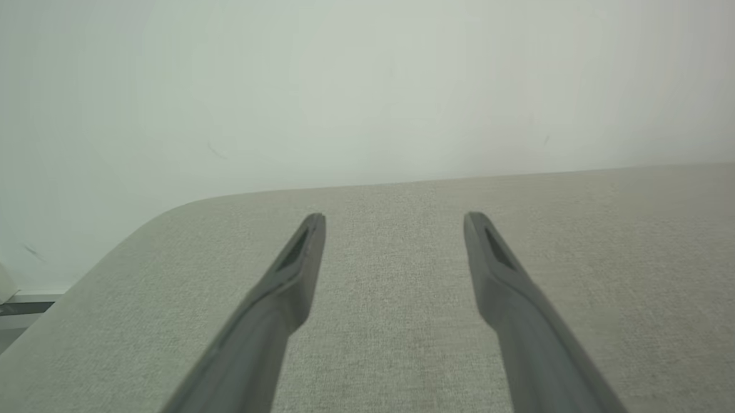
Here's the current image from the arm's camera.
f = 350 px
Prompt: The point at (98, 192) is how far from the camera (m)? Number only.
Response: 0.678

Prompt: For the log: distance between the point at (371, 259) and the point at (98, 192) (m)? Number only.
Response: 0.636

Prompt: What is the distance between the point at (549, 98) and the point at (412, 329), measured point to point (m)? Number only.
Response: 0.501

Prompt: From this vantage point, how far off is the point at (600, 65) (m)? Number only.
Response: 0.534

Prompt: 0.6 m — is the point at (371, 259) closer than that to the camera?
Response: Yes.

